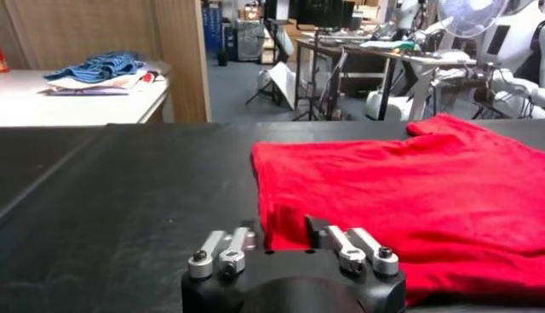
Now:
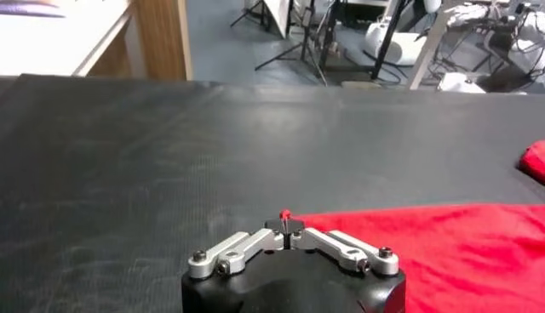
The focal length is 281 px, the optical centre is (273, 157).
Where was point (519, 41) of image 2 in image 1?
[497, 93]
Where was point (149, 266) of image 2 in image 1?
[188, 202]
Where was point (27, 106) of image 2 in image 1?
[113, 139]
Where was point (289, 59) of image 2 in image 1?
hidden
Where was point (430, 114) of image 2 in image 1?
[381, 134]
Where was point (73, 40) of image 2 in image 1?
[133, 107]
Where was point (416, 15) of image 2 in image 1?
[409, 82]
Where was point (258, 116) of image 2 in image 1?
[256, 138]
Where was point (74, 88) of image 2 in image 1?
[138, 129]
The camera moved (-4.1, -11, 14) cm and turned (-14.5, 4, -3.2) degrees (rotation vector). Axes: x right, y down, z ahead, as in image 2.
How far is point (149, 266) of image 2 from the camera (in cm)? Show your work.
In image 1: (188, 202)
Lens distortion: small
With the camera's turn undone = (188, 202) rotated by (14.5, -4, 3.2) degrees = (166, 125)
Disparity in y = 125 - 266 = -141 px
Pixels from centre = 125 - 157 = -32 px
Depth = (focal length * move down - pixels from centre * move ahead) / disparity = (281 * (-11) - (-32) * 14) / (-141) = (-3091 - (-448)) / (-141) = -2643 / (-141) = 18.7 cm
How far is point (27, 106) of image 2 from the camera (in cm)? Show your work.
In image 1: (113, 139)
Lens distortion: small
With the camera's turn undone = (113, 139) rotated by (14.5, -4, 3.2) degrees = (79, 52)
Disparity in y = 52 - 106 = -54 px
Pixels from centre = 52 - 157 = -105 px
Depth = (focal length * move down - pixels from centre * move ahead) / disparity = (281 * (-11) - (-105) * 14) / (-54) = (-3091 - (-1470)) / (-54) = -1621 / (-54) = 30.0 cm
